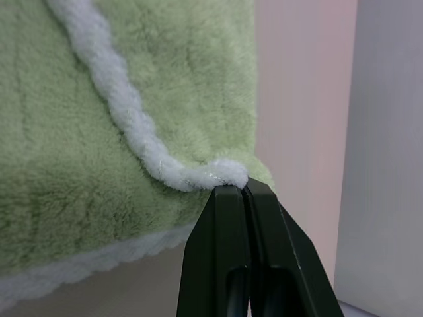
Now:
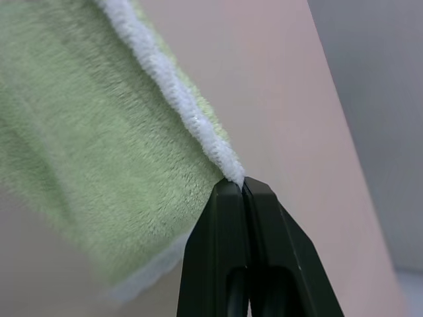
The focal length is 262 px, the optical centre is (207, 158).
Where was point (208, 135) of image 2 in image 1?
moved
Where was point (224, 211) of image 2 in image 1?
on the gripper
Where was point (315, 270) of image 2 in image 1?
on the gripper
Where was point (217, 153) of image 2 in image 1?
moved
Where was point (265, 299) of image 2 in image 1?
on the gripper
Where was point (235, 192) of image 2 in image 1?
on the gripper
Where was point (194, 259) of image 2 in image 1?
on the gripper
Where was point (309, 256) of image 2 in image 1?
on the gripper
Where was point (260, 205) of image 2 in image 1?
on the gripper
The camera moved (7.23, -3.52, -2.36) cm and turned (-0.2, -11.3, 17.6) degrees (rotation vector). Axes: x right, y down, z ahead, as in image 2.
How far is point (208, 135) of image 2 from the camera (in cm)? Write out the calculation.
Match in image 1: it moved, so can't triangulate
Estimated depth ~ 8.5 cm
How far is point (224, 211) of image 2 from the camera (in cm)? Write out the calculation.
Match in image 1: it moves with the camera, so can't triangulate
Estimated depth ~ 7.1 cm
